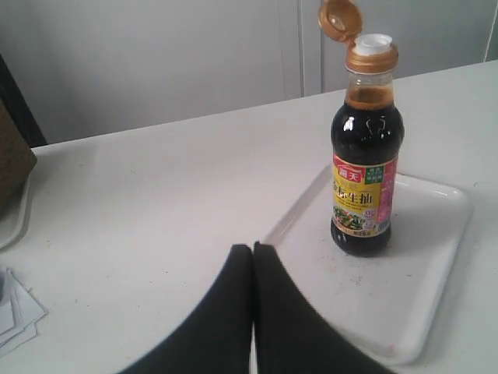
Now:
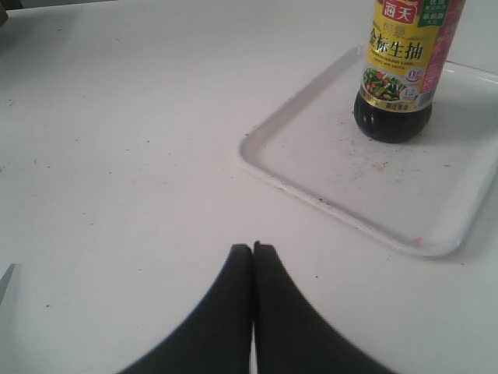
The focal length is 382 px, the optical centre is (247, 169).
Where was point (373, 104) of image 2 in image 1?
[343, 230]
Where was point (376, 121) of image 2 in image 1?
[348, 241]
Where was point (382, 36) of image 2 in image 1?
[341, 187]
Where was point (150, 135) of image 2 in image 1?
[169, 265]
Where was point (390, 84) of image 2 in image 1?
[353, 219]
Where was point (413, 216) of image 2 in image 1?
[386, 326]
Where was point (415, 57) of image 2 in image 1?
[367, 202]
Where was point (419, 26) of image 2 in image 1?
[365, 183]
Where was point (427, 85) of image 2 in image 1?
[381, 217]
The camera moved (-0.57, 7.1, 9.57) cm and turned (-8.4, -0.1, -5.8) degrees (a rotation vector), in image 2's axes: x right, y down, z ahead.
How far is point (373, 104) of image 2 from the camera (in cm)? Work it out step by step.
Same point in image 1: (343, 230)
Lens distortion: small
With the camera's turn undone = (343, 230) rotated by (8.4, 0.1, 5.8) degrees = (339, 183)
Disparity in y = 183 - 104 = 79 px
Pixels from centre = 183 - 169 = 14 px
Depth = (focal length × move down - pixels from centre × move ahead) / disparity = (382 × 7.1 - 14 × 9.57) / 79 = (2712.2 - 133.98) / 79 = 2578.22 / 79 = 32.6 cm
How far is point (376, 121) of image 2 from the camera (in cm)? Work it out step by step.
Same point in image 1: (348, 241)
Lens distortion: small
With the camera's turn undone = (348, 241) rotated by (8.4, 0.1, 5.8) degrees = (342, 194)
Disparity in y = 194 - 121 = 73 px
Pixels from centre = 194 - 169 = 25 px
Depth = (focal length × move down - pixels from centre × move ahead) / disparity = (382 × 7.1 - 25 × 9.57) / 73 = (2712.2 - 239.25) / 73 = 2472.95 / 73 = 33.9 cm
